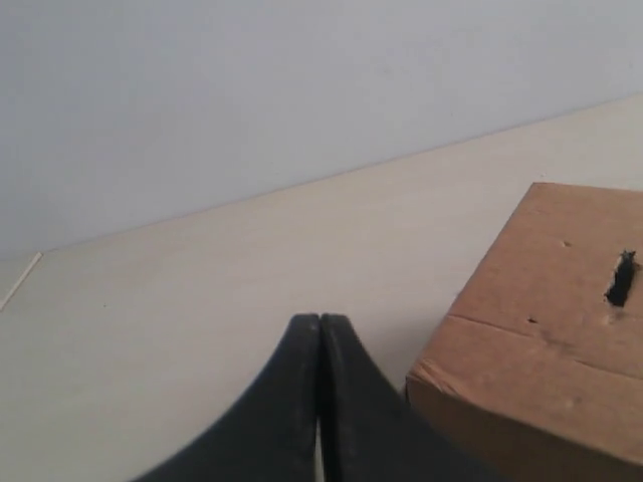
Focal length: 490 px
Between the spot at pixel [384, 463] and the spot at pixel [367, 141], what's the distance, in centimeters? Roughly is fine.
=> 62 cm
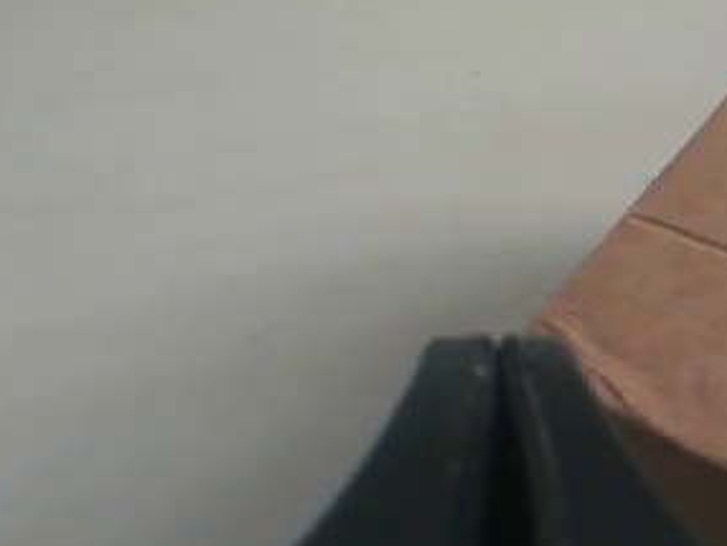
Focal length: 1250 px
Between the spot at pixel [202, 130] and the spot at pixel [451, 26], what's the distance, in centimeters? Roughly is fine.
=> 11 cm
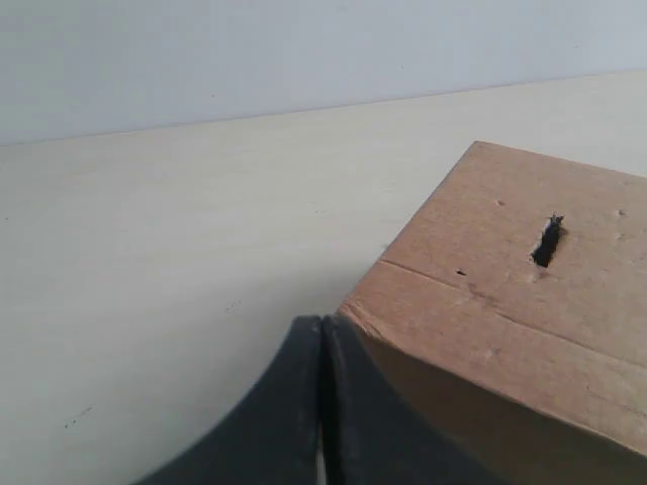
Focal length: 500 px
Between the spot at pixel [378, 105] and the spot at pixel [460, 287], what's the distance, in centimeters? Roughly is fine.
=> 48 cm
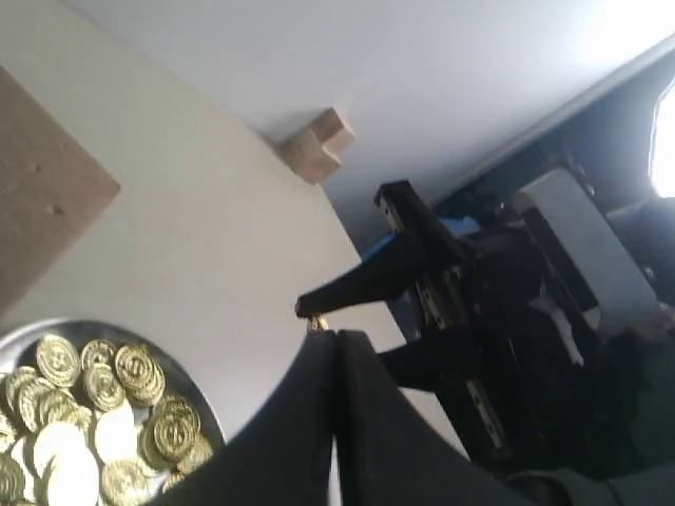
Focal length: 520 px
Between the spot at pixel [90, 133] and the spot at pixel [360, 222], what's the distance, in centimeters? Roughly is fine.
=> 103 cm
